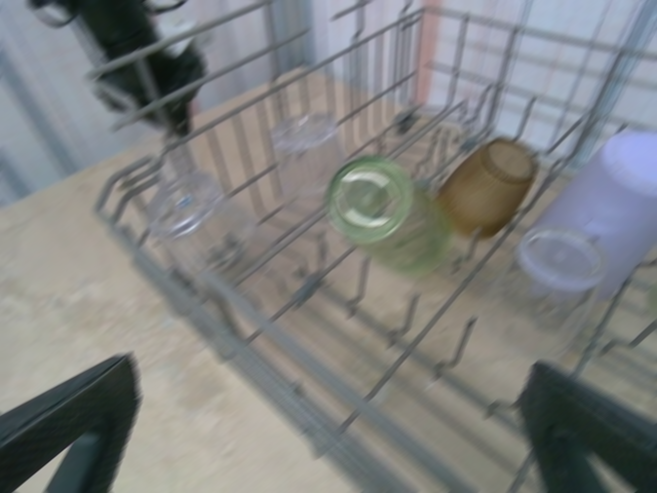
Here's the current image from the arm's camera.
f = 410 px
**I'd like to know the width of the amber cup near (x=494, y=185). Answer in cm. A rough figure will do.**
My estimate is 7 centimeters.

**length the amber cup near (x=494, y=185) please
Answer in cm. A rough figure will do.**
About 9 centimeters.

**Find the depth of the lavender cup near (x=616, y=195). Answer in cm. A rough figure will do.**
It's 27 centimeters away.

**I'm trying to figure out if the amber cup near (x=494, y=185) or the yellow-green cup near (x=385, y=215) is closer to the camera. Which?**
The yellow-green cup is nearer.

